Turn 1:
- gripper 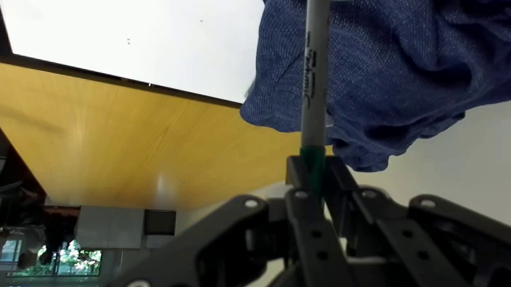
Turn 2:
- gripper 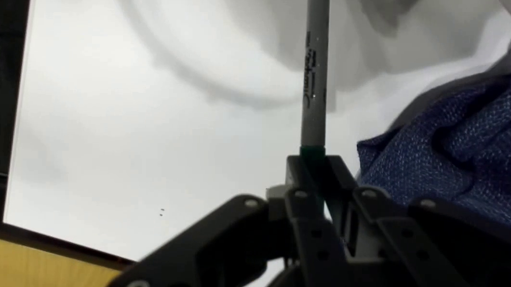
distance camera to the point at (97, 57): 252 mm
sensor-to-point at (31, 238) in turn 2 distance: 432 mm
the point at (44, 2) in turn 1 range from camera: 411 mm
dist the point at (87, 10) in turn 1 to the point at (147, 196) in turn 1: 1657 mm
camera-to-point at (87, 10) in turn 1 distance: 424 mm
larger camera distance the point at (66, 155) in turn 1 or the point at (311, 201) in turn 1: the point at (66, 155) in turn 1
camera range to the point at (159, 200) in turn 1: 2094 mm
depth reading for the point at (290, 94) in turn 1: 511 mm
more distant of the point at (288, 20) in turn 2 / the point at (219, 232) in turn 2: the point at (288, 20) in turn 2
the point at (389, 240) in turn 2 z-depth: 96 mm
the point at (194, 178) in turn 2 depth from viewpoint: 342 mm
